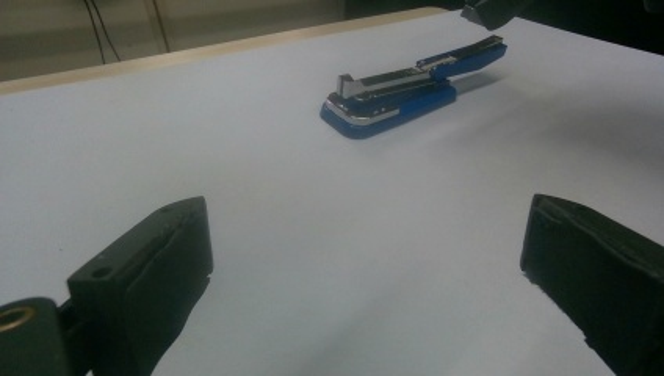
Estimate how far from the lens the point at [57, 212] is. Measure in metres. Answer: Depth: 0.209 metres.
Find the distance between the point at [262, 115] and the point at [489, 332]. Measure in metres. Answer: Best guess: 0.239 metres.
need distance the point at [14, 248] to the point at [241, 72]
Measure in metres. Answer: About 0.251 metres.
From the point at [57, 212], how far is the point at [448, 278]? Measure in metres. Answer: Just about 0.237 metres.
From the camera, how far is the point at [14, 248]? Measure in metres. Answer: Close to 0.189 metres.
